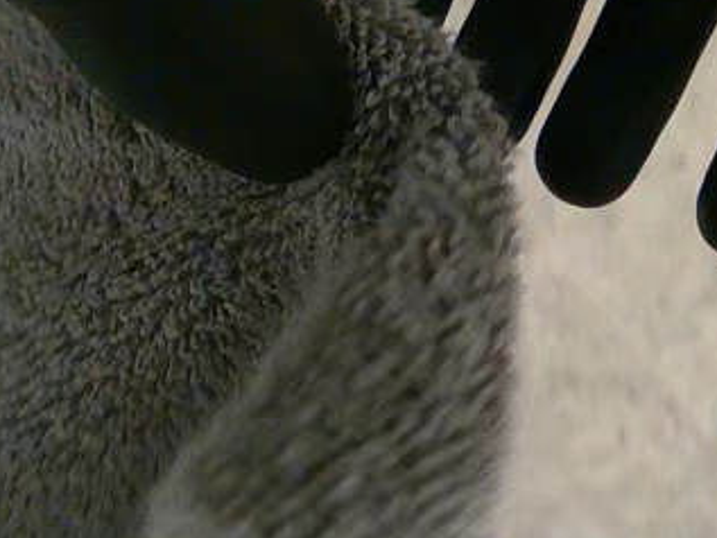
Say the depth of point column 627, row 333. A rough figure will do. 54cm
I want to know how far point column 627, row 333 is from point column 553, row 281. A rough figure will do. 6cm
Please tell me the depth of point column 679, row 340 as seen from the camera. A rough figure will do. 53cm
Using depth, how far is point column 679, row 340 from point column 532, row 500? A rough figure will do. 14cm
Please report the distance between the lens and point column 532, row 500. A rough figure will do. 57cm
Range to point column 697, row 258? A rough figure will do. 52cm
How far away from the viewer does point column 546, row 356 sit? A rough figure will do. 56cm
